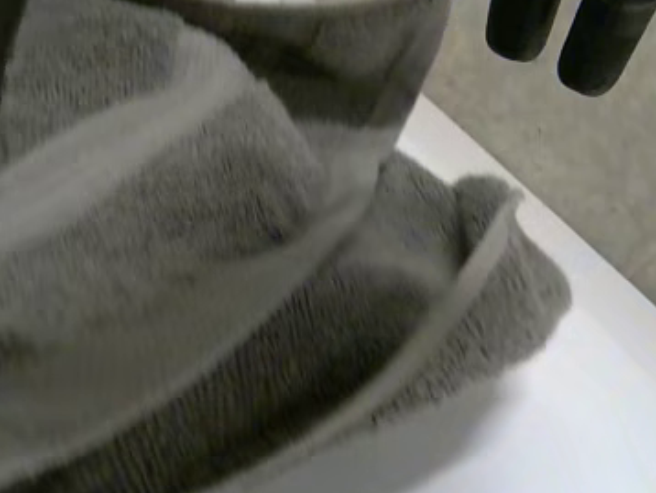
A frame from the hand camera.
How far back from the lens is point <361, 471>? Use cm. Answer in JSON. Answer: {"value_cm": 24.0}
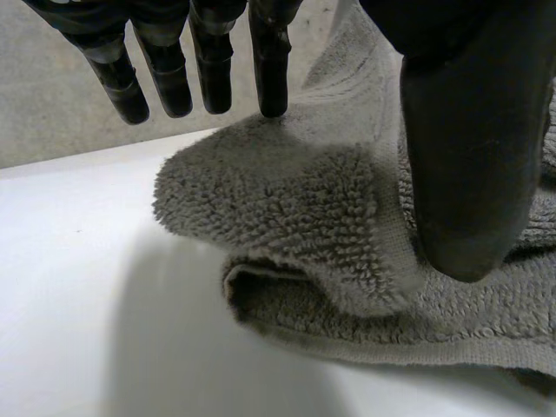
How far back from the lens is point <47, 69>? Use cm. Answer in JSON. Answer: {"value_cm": 52.5}
